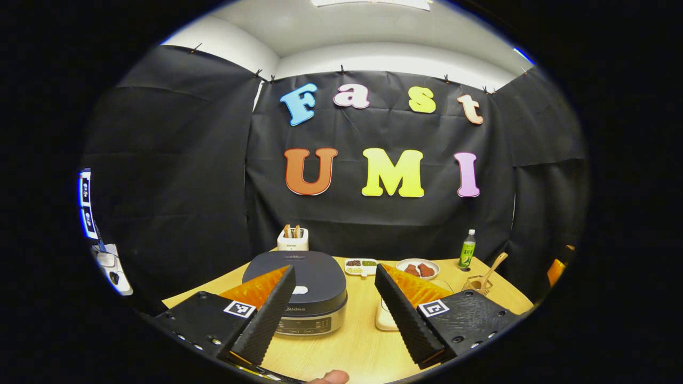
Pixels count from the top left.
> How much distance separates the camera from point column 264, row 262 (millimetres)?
The camera is 336 mm from point column 264, row 262.
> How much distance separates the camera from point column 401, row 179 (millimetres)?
The camera is 843 mm from point column 401, row 179.
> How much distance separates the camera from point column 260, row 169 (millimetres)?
The camera is 926 mm from point column 260, row 169.
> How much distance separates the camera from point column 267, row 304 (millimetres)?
The camera is 74 mm from point column 267, row 304.
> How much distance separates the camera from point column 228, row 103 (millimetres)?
The camera is 730 mm from point column 228, row 103.
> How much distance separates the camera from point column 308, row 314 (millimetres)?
The camera is 215 mm from point column 308, row 314.
